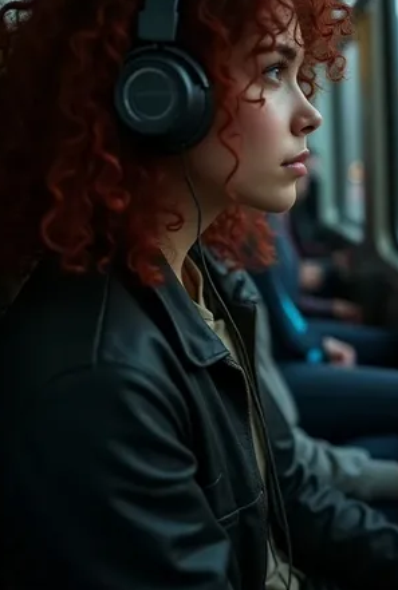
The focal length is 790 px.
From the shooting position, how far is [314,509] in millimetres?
1366

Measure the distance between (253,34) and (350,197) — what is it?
224 inches

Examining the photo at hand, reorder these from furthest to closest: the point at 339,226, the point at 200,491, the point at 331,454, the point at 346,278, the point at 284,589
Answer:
the point at 339,226, the point at 346,278, the point at 331,454, the point at 284,589, the point at 200,491

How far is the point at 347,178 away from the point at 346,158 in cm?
17

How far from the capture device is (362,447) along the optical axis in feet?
7.18

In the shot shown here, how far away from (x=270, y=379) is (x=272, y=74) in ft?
2.99

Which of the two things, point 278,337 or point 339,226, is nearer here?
point 278,337

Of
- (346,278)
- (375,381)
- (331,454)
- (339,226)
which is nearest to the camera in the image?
(331,454)

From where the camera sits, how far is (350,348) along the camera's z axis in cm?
305

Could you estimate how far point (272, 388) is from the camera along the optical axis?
1732 mm

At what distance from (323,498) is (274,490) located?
0.25 meters

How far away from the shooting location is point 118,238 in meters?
0.89

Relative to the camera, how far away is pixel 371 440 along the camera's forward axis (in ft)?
7.32

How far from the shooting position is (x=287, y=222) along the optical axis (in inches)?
146

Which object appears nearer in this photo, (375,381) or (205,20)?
(205,20)

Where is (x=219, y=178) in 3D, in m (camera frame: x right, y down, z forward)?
(0.02, -0.14, 0.95)

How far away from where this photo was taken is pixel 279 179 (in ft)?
3.14

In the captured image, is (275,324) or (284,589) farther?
(275,324)

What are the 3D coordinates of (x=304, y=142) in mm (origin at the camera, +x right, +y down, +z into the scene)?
(133, -192, 981)

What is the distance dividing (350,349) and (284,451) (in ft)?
5.45

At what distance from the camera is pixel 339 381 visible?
2.38 meters

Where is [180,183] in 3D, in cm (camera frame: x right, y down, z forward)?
(-2, -14, 96)

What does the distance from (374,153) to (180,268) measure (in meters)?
3.25
